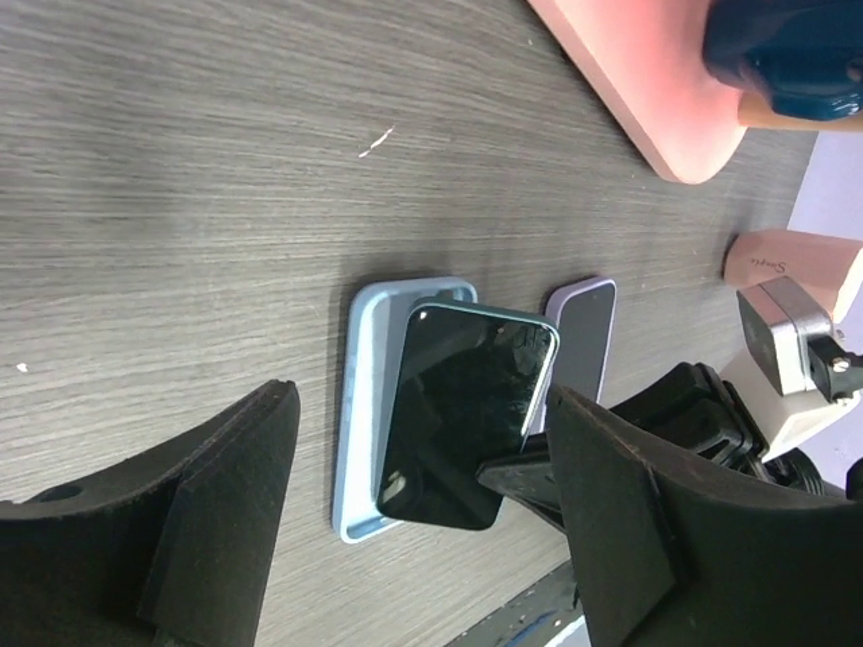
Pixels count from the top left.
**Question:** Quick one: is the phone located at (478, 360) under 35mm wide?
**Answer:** no

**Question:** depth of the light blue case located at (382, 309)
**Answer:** about 258mm

